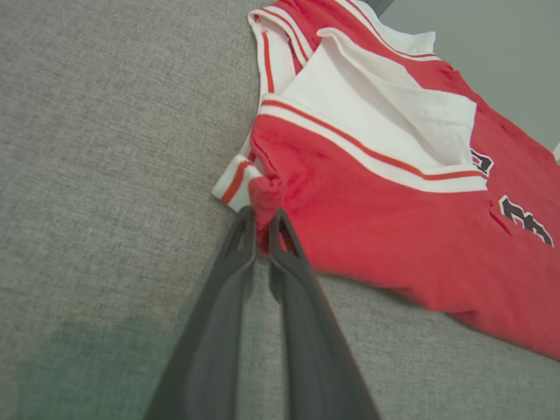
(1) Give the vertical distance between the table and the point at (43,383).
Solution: 0.0cm
